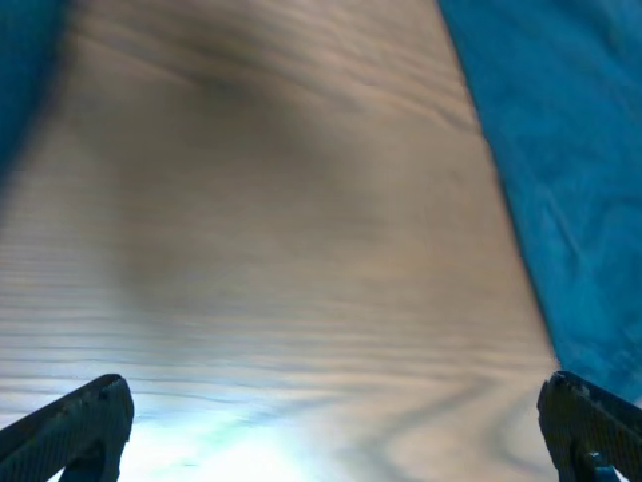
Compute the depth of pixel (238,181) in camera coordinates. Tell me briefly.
Along the camera's viewing axis, pixel (238,181) is 10.1 inches out.
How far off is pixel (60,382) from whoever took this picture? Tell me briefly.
Seen from the camera, pixel (60,382) lies at a depth of 8.6 inches.
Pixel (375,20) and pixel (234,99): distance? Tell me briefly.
distance from pixel (375,20) to pixel (234,99) is roughly 4.6 inches
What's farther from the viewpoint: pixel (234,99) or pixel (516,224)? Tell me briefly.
Comparing how far pixel (234,99) and pixel (516,224) are from the camera, the farther is pixel (516,224).
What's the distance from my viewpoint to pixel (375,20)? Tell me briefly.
From the lens, pixel (375,20) is about 11.7 inches away.
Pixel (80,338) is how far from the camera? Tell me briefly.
From the lens, pixel (80,338) is about 8.8 inches away.
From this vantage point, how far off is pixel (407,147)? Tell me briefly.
Pixel (407,147) is at a depth of 11.7 inches.
